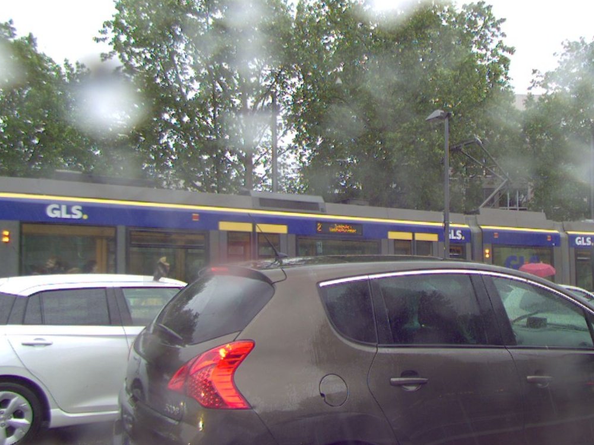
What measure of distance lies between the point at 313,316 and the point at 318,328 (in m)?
0.07

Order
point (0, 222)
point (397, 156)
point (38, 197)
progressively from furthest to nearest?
point (397, 156)
point (0, 222)
point (38, 197)

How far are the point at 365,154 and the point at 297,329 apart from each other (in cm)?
3201

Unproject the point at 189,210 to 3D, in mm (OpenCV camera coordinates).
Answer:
(-2144, -221, 12006)

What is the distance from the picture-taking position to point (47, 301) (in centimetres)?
542

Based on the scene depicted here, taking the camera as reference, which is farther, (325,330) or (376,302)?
(376,302)

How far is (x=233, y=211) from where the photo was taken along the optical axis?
12460mm

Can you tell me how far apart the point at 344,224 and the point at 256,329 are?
11.0 m

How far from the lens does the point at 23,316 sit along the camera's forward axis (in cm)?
529

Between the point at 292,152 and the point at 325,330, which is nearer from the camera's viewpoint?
the point at 325,330

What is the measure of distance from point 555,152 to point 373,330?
151 feet

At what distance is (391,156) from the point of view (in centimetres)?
2989

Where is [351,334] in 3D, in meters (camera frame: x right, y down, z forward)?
(0.27, 0.54, 2.88)

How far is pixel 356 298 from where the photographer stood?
2734mm

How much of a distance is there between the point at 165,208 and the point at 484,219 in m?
8.68

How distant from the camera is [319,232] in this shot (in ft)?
43.8

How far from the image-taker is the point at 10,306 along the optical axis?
5269mm

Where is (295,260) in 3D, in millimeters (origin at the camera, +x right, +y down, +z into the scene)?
(-5, 183, 2885)

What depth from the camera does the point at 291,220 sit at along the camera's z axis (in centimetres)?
1304

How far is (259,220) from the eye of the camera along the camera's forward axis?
12662 mm

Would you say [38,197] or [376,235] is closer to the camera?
[38,197]

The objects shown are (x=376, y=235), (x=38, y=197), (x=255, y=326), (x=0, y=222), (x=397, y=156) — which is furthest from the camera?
(x=397, y=156)

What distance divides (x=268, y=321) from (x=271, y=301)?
98 mm
